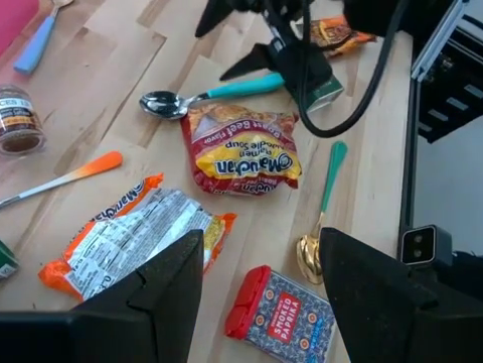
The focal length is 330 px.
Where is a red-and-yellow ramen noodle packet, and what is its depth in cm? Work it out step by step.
Location: (243, 156)
Edge pixels: (186, 148), (296, 148)
Size in pixels = 296 - 186 = 110 px
Real size: about 11.7 cm
Depth = focal length * real size / size in pixels = 330 * 11.7 / 110 = 35.1 cm
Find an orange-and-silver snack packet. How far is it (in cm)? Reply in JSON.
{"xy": [139, 235], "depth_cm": 27.0}
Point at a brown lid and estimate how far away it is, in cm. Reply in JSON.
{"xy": [18, 143], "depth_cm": 28.1}
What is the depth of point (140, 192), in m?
0.281
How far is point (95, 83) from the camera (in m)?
0.354
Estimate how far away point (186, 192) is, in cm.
33.9
